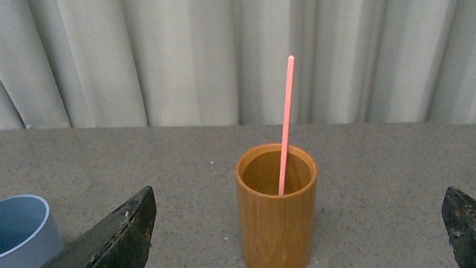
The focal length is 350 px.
Distance from the claw tips to the cup at pixel (275, 222) is estimated at 237 mm.
